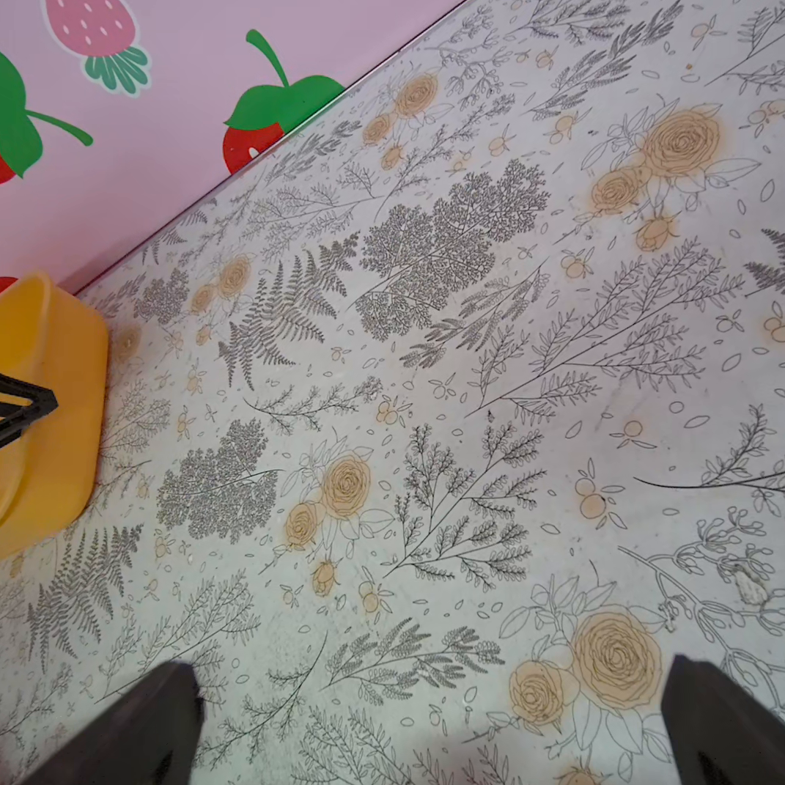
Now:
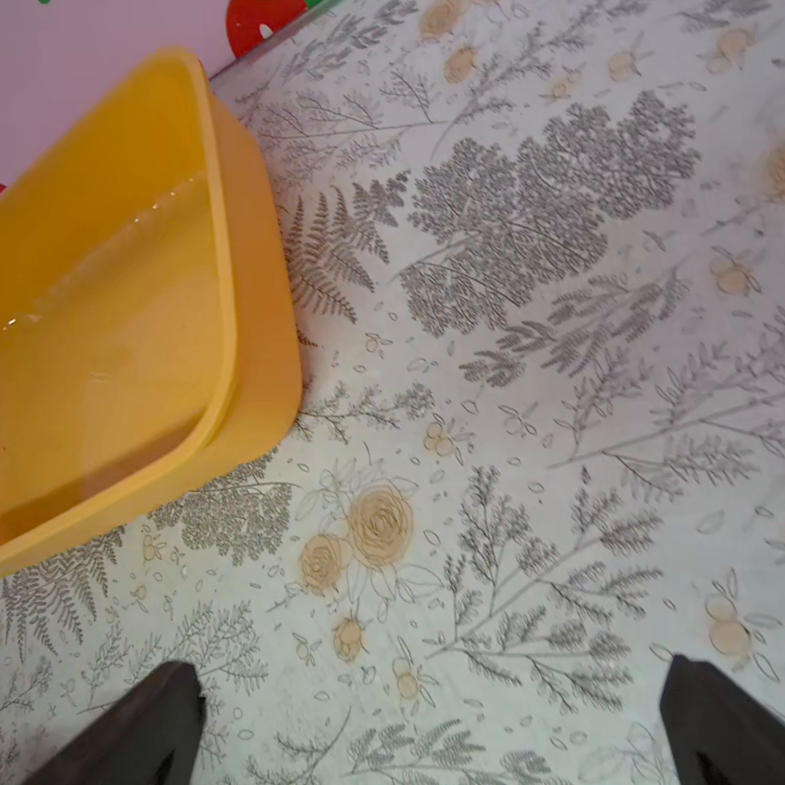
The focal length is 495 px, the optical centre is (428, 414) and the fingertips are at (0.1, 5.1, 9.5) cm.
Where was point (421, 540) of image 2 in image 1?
[377, 489]
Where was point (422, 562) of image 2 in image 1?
[378, 505]
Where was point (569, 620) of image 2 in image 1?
[485, 521]
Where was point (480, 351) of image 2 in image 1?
[414, 345]
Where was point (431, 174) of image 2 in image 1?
[374, 231]
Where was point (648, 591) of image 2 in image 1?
[537, 487]
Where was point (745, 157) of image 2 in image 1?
[576, 192]
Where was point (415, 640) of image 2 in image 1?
[375, 566]
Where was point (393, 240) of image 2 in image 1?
[349, 279]
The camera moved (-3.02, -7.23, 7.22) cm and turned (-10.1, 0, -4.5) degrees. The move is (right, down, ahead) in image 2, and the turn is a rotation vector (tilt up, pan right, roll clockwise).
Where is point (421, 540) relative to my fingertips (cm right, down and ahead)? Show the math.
Same point in image 1: (377, 489)
Lens distortion: small
Corrected for the turn = (377, 489) rotated by (10.1, 0, 4.5) degrees = (375, 397)
Parallax in y = 397 - 540 = -143 px
Pixels from centre = 397 - 414 = -17 px
Depth = (focal length * move down - pixels from centre * move ahead) / parallax = (495 * (-7.23) - (-17) * 7.22) / (-143) = (-3578.85 - (-122.74)) / (-143) = -3456.11 / (-143) = 24.2 cm
Right of the camera: about -0.3 cm
Down from the camera: about 5.7 cm
Offset = (right, down, depth) - fingertips = (-0.3, 5.7, 24.2) - (0.1, 5.1, 9.5) = (-0.4, 0.6, 14.7) cm
Is that point where the fingertips would close? no
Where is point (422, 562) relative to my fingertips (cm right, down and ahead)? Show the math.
Same point in image 1: (378, 505)
Lens distortion: small
Corrected for the turn = (378, 505) rotated by (10.1, 0, 4.5) degrees = (375, 413)
Parallax in y = 413 - 562 = -149 px
Pixels from centre = 413 - 414 = -1 px
Depth = (focal length * move down - pixels from centre * move ahead) / parallax = (495 * (-7.23) - (-1) * 7.22) / (-149) = (-3578.85 - (-7.22)) / (-149) = -3571.63 / (-149) = 24.0 cm
Right of the camera: about -0.3 cm
Down from the camera: about 6.7 cm
Offset = (right, down, depth) - fingertips = (-0.3, 6.7, 24.0) - (0.1, 5.1, 9.5) = (-0.4, 1.6, 14.5) cm
Is that point where the fingertips would close? no
